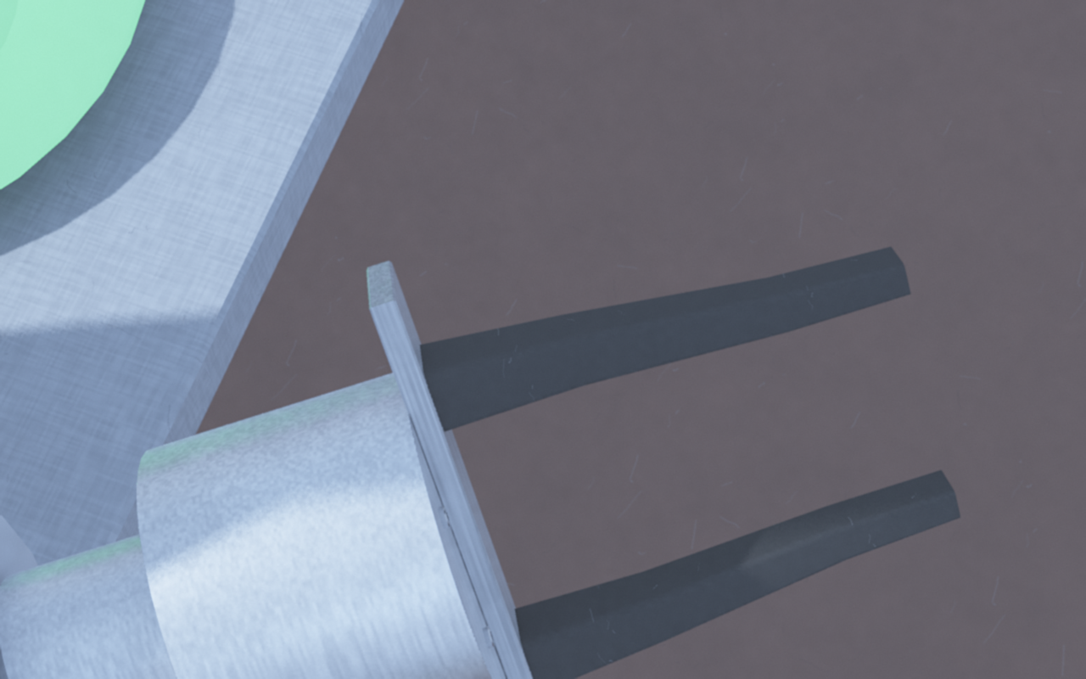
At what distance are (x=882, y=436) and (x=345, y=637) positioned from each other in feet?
4.11

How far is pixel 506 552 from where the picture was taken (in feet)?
5.15

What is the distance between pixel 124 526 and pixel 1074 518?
3.764 ft

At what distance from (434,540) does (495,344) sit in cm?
4.8

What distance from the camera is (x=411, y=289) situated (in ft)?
5.50

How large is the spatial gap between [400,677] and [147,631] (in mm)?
60

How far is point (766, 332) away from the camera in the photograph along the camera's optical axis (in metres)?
0.43

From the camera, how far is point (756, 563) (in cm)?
45.5

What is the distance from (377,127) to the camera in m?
1.75

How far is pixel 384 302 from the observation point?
411 millimetres

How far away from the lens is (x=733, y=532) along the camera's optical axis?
5.184ft

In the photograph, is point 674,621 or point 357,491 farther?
point 674,621

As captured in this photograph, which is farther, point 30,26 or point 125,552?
point 30,26

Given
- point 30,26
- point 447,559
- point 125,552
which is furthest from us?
point 30,26

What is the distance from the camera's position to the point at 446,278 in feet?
5.52

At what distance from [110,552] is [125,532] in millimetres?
166

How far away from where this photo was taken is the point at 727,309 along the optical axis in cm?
42.6

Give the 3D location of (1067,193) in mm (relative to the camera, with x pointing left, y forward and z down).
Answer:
(-477, 1727, -132)

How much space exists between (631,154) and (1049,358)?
1.359 ft

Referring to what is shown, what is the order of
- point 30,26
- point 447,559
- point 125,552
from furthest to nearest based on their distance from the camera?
point 30,26, point 125,552, point 447,559

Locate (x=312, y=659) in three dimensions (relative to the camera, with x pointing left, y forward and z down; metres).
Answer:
(0.050, 0.412, 0.070)

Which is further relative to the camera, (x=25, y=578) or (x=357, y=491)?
(x=25, y=578)

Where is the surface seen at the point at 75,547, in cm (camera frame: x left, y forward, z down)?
(14.7, 59.5, 6.5)
